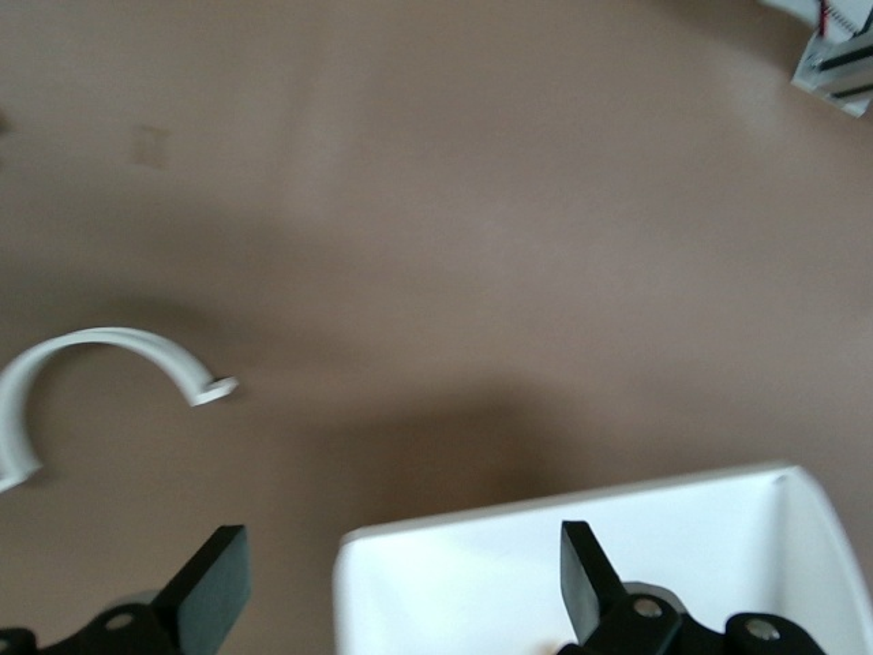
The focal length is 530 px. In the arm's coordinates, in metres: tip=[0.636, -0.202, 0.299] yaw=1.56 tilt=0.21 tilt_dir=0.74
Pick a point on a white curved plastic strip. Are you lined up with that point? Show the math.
White curved plastic strip: at (178, 362)
Spot straight below the gripper: (376, 321)
Gap right in the image ≈ -0.162 m
Gap up in the image ≈ -0.022 m
Image right, in the arm's axes = (cos(yaw), sin(yaw)) = (cos(1.56), sin(1.56)) = (0.011, 1.000)
Image up, in the arm's axes = (-sin(yaw), cos(yaw)) = (-1.000, 0.011)
Move = gap right × image right + gap up × image up = -0.162 × (0.011, 1.000) + (-0.022) × (-1.000, 0.011) = (0.020, -0.162) m
Target = tip + move = (0.636, -0.202) + (0.020, -0.162) = (0.656, -0.364) m
Length of the move = √(0.020² + (-0.162)²) = 0.163 m
Lined up (within 0.02 m)? 0.163 ≥ 0.02, so no
